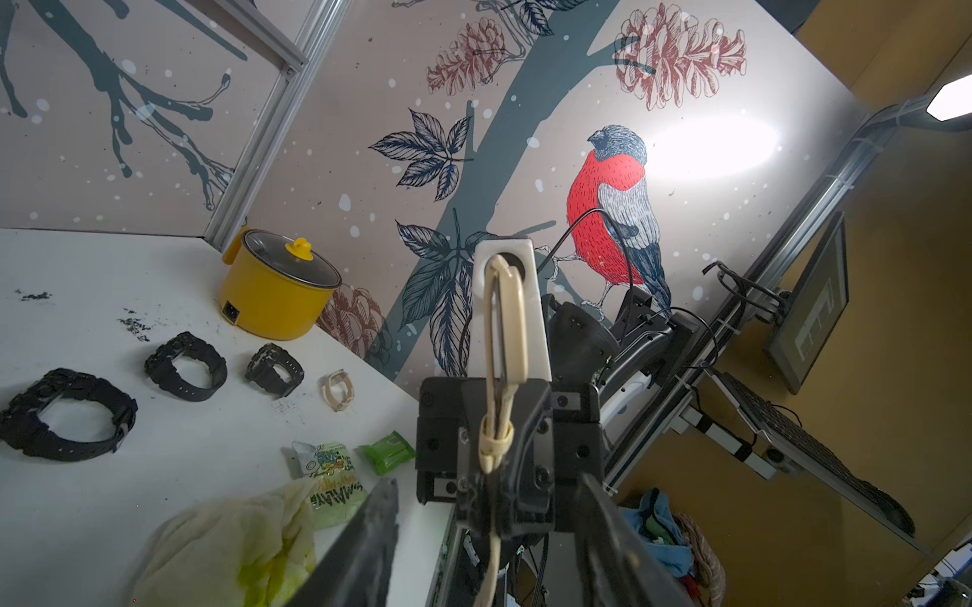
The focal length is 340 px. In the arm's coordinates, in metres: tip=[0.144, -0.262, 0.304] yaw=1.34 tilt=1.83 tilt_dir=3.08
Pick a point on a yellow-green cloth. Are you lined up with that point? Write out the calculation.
Yellow-green cloth: pixel (234, 551)
Going straight down, the gripper lands: below the picture
Error right in the picture ≈ -0.079 m
Error up in the picture ≈ 0.143 m
Picture right, in the arm's axes = (cos(yaw), sin(yaw)) = (cos(1.34), sin(1.34)) = (0.229, 0.973)
Picture up, in the arm's axes = (-sin(yaw), cos(yaw)) = (-0.973, 0.229)
Move = error right * picture right + error up * picture up = -0.079 * (0.229, 0.973) + 0.143 * (-0.973, 0.229) = (-0.157, -0.044) m
New position = tip + move = (0.144, -0.262) + (-0.157, -0.044) = (-0.013, -0.306) m
Length of the move = sqrt((-0.157)^2 + (-0.044)^2) = 0.163 m
Lined up (within 0.02 m)? 0.163 >= 0.02, so no
